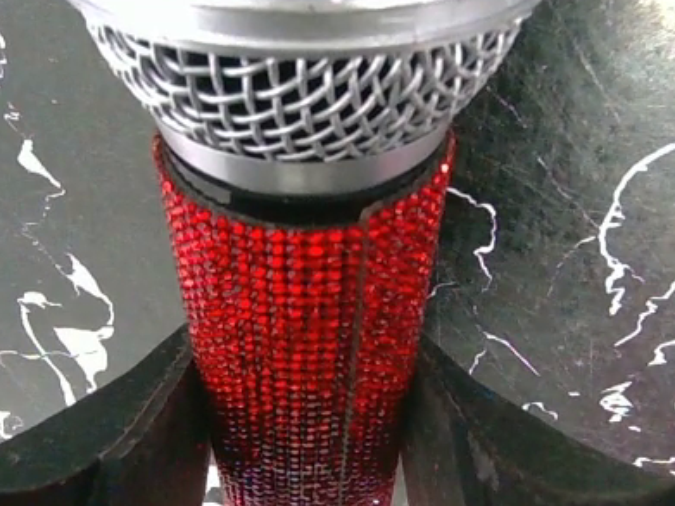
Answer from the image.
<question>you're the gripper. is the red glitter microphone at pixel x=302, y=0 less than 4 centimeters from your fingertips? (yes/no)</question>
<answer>no</answer>
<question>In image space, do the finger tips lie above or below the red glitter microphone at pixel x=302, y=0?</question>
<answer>below</answer>
